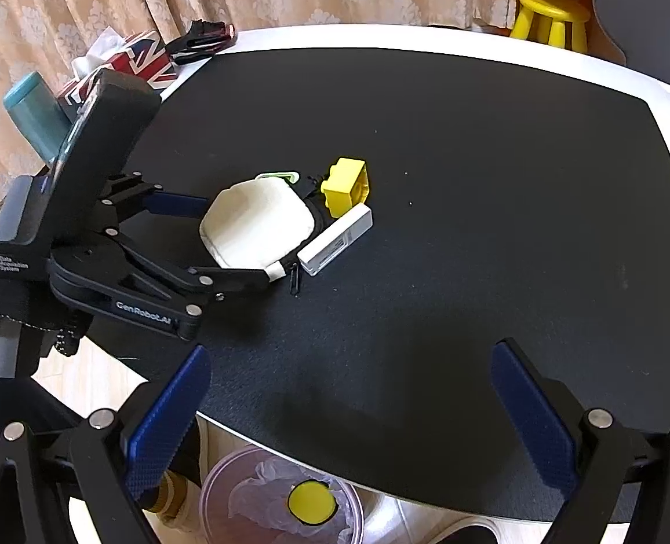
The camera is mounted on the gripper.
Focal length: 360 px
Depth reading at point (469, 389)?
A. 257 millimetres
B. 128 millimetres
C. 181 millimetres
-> C
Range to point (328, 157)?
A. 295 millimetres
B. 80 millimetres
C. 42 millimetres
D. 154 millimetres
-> A
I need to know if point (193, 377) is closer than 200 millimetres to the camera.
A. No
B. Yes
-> B
